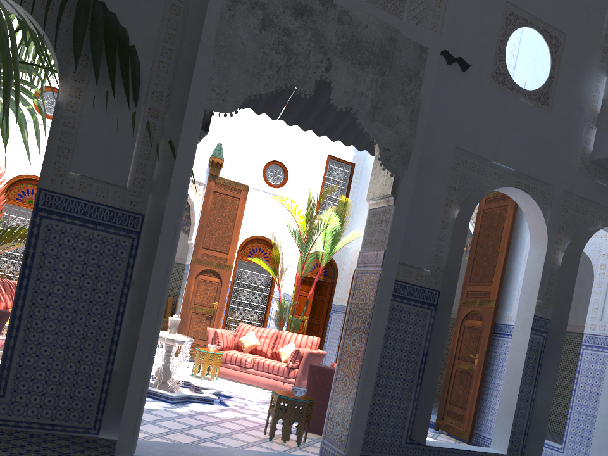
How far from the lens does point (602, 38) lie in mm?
4112

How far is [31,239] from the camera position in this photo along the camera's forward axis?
2541 millimetres

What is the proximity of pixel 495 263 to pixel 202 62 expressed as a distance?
3.69 metres

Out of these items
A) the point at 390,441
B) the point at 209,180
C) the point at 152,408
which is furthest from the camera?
the point at 209,180

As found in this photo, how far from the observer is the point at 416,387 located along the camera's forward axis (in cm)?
332

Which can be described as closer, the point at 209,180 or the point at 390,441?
the point at 390,441

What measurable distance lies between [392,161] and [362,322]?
872mm

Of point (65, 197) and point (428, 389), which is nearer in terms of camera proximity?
point (65, 197)

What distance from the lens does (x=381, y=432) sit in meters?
3.20

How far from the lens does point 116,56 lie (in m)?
2.69

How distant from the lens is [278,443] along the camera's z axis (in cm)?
357

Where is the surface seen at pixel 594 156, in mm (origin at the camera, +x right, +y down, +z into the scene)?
(2027, -486, 3992)

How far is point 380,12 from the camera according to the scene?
304cm

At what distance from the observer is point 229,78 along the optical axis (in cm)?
268

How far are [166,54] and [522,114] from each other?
2291mm

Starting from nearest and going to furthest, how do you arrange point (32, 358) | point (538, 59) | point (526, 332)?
point (32, 358)
point (526, 332)
point (538, 59)

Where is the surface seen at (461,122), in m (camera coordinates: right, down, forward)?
(0.97, -0.64, 3.56)

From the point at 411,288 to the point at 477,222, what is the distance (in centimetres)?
272

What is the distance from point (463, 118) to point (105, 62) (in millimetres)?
2090

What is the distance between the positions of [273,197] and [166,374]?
3.14 metres

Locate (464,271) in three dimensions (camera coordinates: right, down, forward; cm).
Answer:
(272, 74, 938)

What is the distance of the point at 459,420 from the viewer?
5.17 m

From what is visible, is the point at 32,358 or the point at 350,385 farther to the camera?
the point at 350,385
